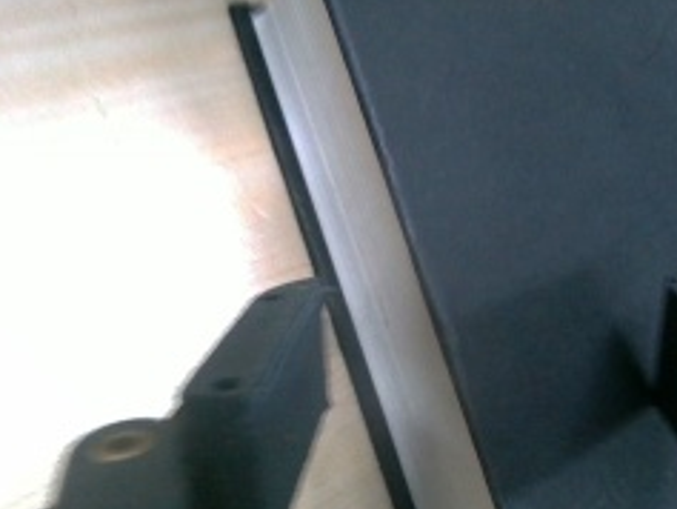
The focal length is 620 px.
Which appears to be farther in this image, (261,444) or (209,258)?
(209,258)

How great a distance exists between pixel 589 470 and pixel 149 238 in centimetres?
8.7

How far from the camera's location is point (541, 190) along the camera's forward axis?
10.6 cm

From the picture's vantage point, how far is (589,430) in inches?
3.57

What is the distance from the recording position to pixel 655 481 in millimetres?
90

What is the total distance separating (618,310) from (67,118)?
0.343 feet

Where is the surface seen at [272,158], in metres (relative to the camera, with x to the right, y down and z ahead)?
(-0.013, -0.020, 0.135)

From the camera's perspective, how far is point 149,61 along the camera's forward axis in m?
0.132

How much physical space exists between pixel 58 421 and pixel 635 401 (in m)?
0.093

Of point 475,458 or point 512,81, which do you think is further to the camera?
point 512,81

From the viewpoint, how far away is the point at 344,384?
0.114 meters

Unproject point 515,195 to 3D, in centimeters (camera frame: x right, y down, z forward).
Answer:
(3.0, -1.0, 10.3)

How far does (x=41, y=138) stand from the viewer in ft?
0.392

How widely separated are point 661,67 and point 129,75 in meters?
0.119

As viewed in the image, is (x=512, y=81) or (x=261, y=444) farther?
(x=512, y=81)

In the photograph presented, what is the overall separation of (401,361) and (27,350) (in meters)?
0.060

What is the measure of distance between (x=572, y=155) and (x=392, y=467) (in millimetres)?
70

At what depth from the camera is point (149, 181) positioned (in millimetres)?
124

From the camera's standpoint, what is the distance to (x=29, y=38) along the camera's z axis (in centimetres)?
12.4

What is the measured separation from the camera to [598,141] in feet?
0.392

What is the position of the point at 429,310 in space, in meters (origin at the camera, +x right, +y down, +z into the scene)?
(0.014, 0.008, 0.092)

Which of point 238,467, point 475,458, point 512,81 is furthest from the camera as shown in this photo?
point 512,81

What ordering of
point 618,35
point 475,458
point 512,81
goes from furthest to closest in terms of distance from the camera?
point 618,35 > point 512,81 > point 475,458
